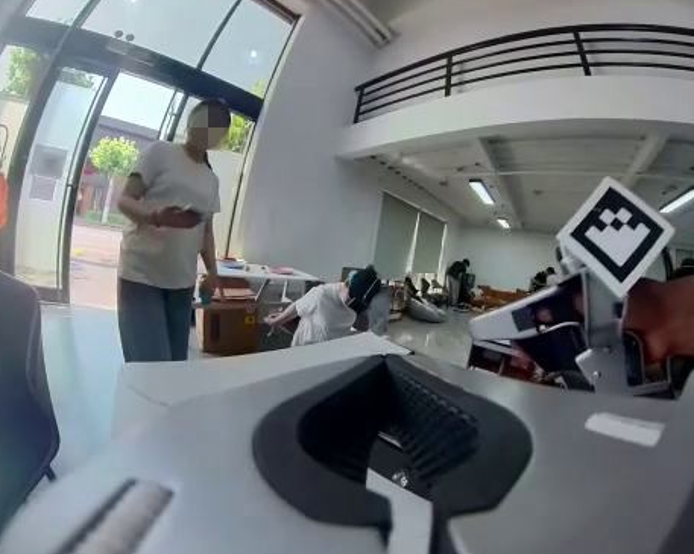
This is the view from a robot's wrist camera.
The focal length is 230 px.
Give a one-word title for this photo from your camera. Workshop
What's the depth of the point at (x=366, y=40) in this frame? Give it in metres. 2.77 meters
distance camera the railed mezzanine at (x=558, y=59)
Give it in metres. 1.07 meters
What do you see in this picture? A wide-angle view of a bright, high-ceilinged room shows a person standing by tall glass doors, another bending down near a cardboard box and a table, and a black-and-white square marker on a device at the right.
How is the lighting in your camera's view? Bright daylight comes in through the tall glass at the left, while the area under the upper level is dimmer.
